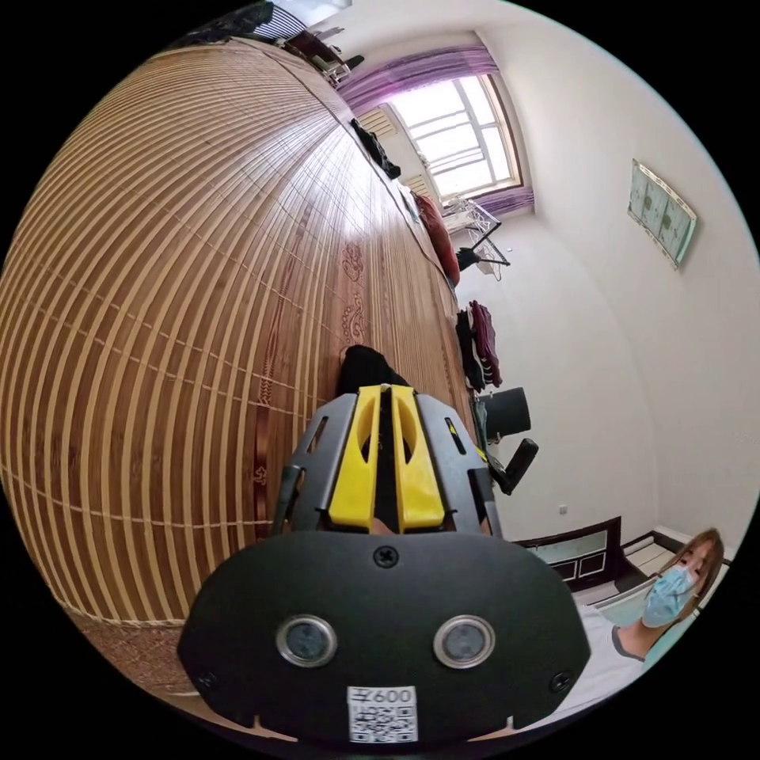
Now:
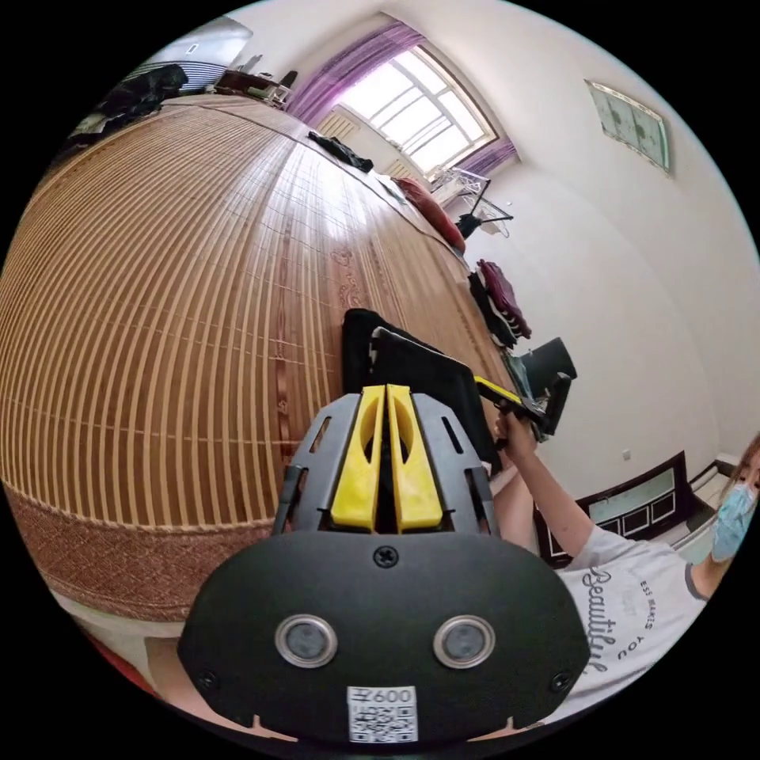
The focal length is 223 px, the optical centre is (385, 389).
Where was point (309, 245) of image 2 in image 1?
[324, 245]
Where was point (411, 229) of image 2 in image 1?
[418, 251]
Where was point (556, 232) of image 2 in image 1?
[546, 288]
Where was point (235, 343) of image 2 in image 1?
[206, 378]
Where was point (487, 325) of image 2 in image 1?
[463, 367]
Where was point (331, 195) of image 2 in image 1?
[357, 192]
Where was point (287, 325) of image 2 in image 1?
[279, 354]
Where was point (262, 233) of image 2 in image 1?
[274, 214]
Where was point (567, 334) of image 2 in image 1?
[529, 385]
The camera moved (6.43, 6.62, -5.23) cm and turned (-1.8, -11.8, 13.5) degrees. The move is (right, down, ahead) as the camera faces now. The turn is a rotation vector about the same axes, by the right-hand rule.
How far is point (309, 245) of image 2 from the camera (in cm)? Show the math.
Match in image 1: (324, 245)
Lens distortion: too large to triangulate
Depth by eye ~ 39.1 cm
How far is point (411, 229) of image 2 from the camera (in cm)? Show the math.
Match in image 1: (418, 251)
Lens distortion: too large to triangulate
Depth by eye ~ 108.3 cm
